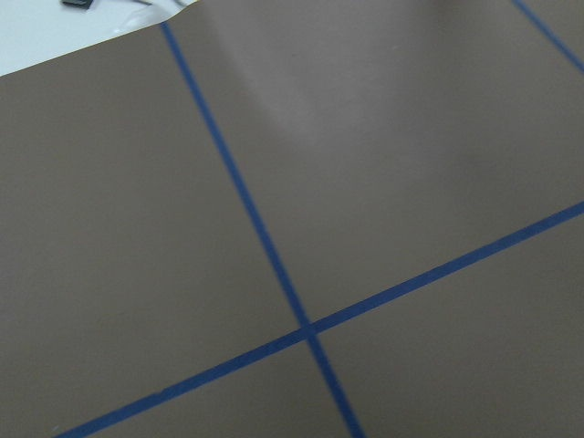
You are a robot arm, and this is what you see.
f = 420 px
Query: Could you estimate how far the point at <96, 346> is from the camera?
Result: Roughly 0.366 m
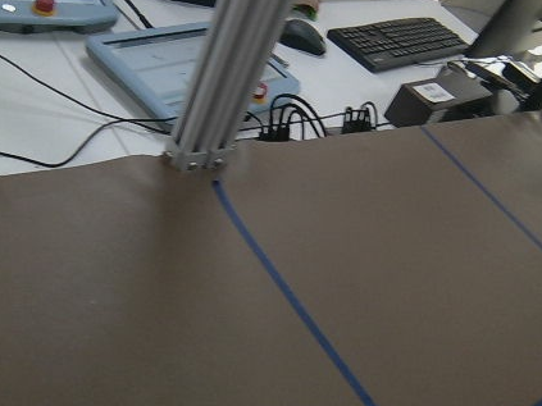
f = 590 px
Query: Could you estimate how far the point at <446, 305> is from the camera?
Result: Roughly 0.628 m
